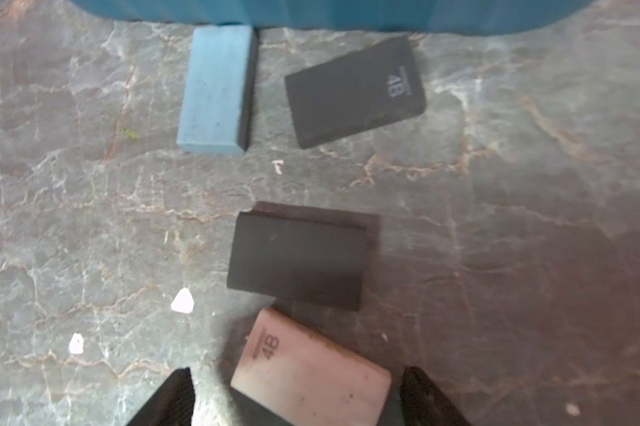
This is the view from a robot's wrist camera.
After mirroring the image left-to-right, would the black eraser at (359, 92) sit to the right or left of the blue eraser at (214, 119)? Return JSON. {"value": "left"}
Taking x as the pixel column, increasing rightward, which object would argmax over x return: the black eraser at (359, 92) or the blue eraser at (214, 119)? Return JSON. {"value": "the black eraser"}
